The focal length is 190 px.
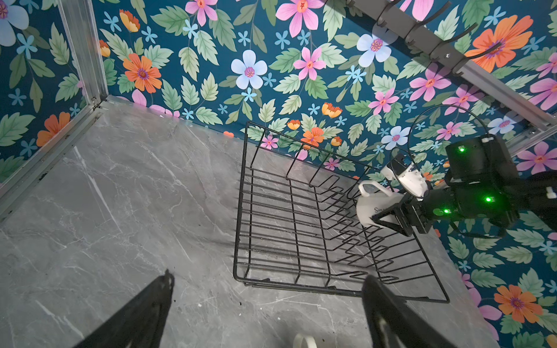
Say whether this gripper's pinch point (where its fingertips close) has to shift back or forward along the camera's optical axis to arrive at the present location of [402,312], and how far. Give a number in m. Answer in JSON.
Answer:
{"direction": "back", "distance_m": 0.034}

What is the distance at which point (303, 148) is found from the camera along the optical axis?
0.66 meters

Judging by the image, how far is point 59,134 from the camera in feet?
1.45

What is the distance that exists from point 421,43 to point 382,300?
52.9 cm

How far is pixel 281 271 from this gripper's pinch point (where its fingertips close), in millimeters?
340

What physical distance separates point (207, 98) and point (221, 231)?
13.36 inches

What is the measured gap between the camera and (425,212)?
37.7 centimetres

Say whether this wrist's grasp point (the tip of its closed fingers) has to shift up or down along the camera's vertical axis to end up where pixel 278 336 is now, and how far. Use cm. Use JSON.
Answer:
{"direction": "down", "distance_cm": 21.1}

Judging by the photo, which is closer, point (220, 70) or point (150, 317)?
point (150, 317)

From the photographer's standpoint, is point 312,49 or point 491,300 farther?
point 491,300

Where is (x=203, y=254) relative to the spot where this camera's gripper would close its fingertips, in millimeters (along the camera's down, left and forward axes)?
(87, 119, 273)

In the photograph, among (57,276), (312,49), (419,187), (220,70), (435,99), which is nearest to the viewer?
(57,276)

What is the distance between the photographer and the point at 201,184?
0.45 metres

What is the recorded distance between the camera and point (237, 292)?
13.87 inches

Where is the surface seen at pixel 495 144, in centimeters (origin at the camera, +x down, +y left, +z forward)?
(-4.7, -36.3, 30.8)

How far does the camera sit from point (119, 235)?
1.089 feet

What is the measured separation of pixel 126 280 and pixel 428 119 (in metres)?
0.82

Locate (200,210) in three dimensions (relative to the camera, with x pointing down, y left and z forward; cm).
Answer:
(6.8, 14.2, 41.5)

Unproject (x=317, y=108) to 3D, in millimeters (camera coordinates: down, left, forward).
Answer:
(-181, -144, 557)

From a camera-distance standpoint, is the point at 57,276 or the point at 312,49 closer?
the point at 57,276

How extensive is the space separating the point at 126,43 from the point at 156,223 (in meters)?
0.39

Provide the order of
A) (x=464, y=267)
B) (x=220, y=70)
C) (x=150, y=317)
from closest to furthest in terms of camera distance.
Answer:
(x=150, y=317), (x=220, y=70), (x=464, y=267)

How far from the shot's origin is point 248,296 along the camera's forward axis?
355mm

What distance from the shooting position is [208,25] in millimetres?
419

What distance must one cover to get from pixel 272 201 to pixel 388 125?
42.7 centimetres

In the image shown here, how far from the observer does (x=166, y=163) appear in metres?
0.45

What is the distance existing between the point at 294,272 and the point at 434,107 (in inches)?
22.87
